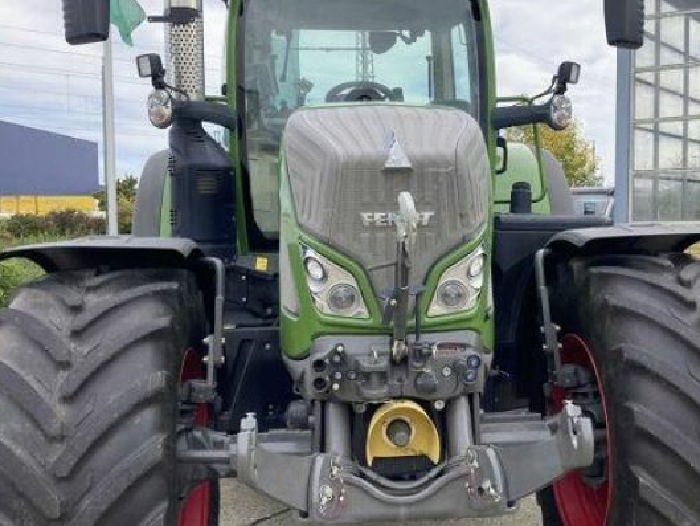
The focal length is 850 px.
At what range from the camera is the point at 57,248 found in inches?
107

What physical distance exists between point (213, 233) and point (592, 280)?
6.04 ft

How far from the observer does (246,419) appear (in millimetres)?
2638

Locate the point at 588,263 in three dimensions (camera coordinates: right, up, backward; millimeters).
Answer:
(840, 0, -2948)

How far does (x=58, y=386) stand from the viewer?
7.95 feet

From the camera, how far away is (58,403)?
2.40m

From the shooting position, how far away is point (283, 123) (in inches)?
148

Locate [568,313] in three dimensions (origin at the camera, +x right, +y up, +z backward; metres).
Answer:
(0.79, -0.18, -3.02)

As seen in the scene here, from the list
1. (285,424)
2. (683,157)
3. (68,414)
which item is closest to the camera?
(68,414)

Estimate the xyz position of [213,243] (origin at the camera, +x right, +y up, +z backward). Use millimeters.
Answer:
(-620, 90, -3955)

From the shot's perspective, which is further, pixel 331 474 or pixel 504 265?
pixel 504 265

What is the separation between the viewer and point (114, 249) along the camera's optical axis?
2.76 meters

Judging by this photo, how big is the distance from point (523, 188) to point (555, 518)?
1759 millimetres

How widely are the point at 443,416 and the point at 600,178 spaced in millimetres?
28257

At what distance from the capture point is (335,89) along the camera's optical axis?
3.76 m

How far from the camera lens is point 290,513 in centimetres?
426

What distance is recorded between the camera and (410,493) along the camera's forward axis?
251 centimetres

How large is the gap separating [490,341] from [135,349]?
1182 mm

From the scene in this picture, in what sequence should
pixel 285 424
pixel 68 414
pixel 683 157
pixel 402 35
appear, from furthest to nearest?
pixel 683 157, pixel 402 35, pixel 285 424, pixel 68 414

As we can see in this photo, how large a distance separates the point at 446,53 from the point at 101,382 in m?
2.19

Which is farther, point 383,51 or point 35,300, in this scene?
point 383,51

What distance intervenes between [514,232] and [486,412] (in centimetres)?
78

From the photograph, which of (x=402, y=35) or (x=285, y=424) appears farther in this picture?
(x=402, y=35)
